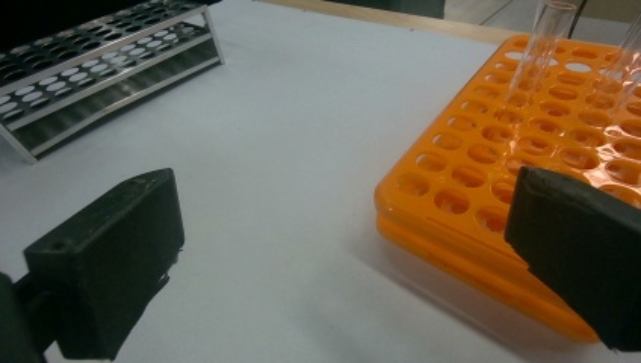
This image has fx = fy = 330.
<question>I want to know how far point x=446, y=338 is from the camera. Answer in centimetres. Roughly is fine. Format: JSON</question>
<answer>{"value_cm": 17}</answer>
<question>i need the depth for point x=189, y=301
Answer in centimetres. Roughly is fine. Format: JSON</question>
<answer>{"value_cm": 20}</answer>
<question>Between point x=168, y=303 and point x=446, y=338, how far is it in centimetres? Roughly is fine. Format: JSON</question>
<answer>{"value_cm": 16}</answer>
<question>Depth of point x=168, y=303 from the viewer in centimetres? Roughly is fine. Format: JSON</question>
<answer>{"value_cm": 20}</answer>
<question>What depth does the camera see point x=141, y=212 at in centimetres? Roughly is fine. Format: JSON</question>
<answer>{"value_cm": 7}</answer>
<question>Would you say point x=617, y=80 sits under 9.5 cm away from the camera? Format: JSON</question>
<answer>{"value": false}</answer>
